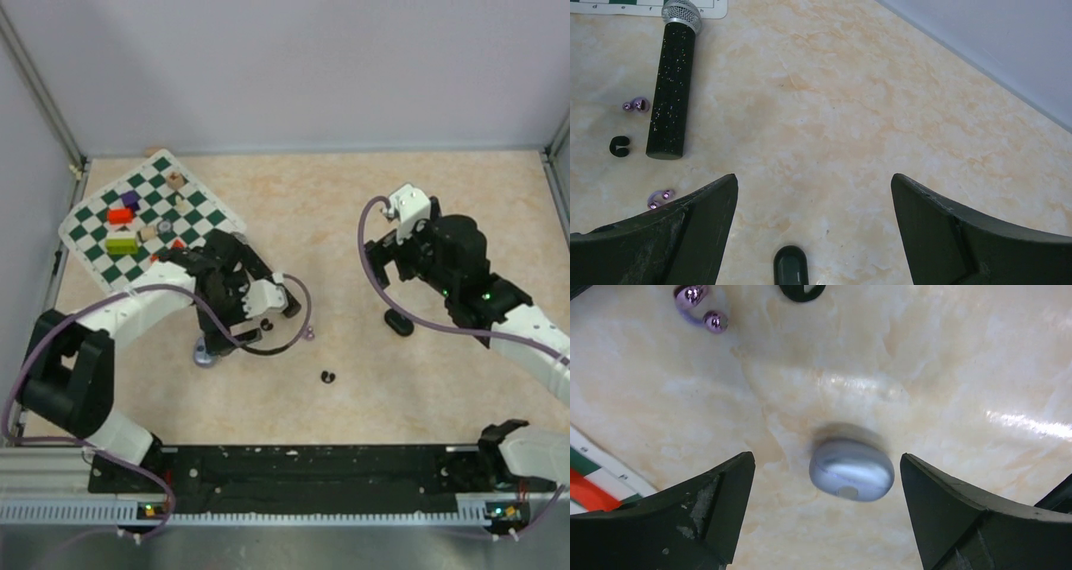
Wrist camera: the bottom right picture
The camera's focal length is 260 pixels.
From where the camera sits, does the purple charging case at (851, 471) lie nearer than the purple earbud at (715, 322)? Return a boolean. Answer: False
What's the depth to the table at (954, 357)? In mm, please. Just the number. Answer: 154
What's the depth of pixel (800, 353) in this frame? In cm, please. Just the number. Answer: 15.7
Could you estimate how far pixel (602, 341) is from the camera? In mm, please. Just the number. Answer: 157
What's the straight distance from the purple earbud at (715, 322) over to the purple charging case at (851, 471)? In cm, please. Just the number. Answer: 12.3
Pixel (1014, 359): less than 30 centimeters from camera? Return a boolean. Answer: True
